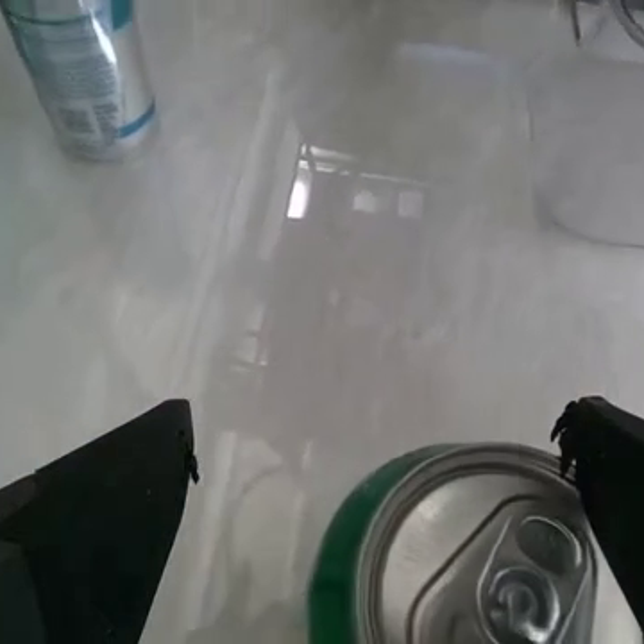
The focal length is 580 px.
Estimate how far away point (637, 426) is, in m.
0.09
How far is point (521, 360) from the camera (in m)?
0.25
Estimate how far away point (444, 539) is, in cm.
10.0
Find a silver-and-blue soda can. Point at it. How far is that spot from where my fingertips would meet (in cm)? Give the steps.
Where the fingertips would meet: at (382, 423), depth ≈ 10.9 cm
Silver-and-blue soda can: at (74, 34), depth ≈ 23.6 cm
Ahead = object depth - fingertip depth = 23.6 - 10.9 = 12.7 cm
Right of the fingertips ≈ -11.4 cm
Down from the fingertips ≈ -13.7 cm
Total distance = √(ahead² + right² + down²) = √(12.7² + (-11.4)² + (-13.7)²) = 21.9 cm
